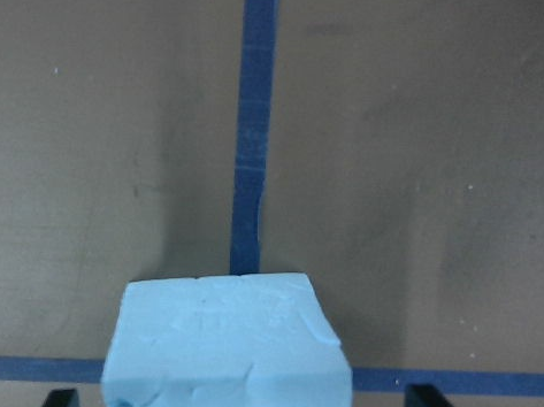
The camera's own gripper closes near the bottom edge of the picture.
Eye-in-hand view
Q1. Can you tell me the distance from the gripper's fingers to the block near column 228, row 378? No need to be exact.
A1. Approximately 4 cm.

